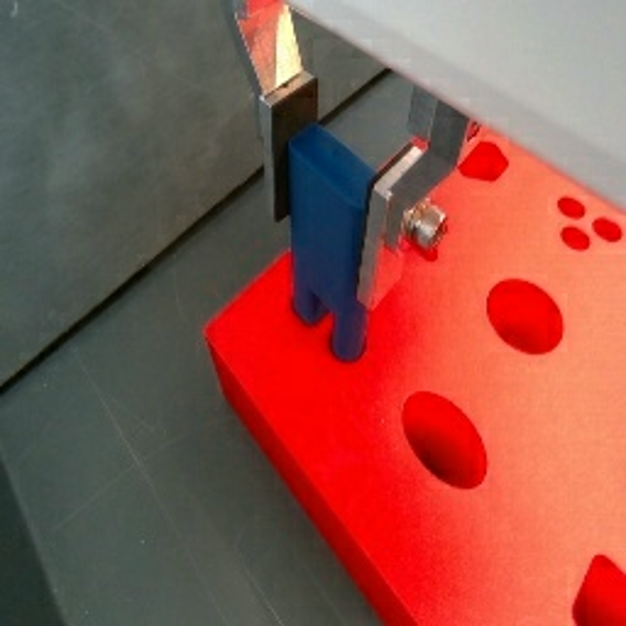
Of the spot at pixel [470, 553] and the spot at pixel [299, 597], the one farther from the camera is the spot at pixel [299, 597].
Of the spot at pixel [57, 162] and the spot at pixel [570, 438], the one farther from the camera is the spot at pixel [57, 162].
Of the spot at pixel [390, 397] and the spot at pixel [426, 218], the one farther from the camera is the spot at pixel [390, 397].
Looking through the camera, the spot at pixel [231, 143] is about 12.1 in away.
